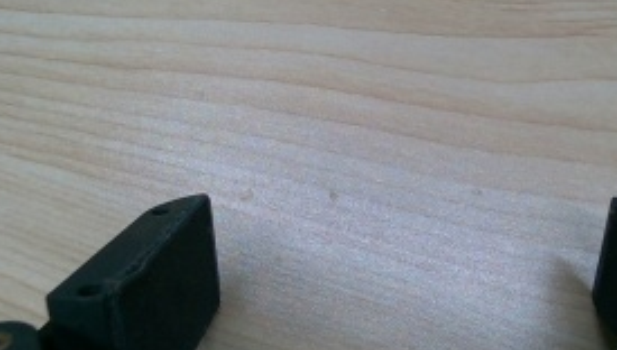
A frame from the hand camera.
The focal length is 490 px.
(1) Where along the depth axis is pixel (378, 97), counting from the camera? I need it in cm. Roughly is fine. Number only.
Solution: 13
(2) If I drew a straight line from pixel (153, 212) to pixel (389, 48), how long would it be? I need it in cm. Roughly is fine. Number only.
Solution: 8
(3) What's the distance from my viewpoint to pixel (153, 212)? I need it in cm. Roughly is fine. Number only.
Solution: 8
